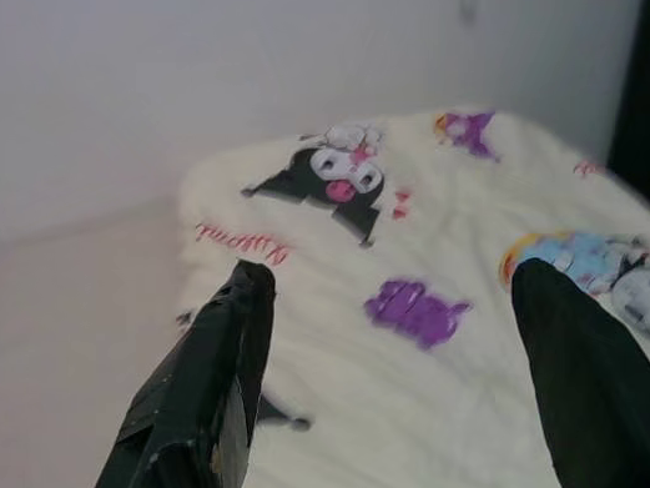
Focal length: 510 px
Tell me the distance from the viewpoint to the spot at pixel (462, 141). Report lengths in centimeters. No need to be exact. 84 centimeters from the camera.
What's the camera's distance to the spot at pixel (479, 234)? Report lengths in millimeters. Roughly 681 millimeters.
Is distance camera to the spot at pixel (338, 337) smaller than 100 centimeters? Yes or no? yes
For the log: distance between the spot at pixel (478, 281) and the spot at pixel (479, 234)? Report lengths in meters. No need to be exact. Estimated: 0.10 meters.
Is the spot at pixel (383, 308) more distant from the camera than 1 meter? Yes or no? no
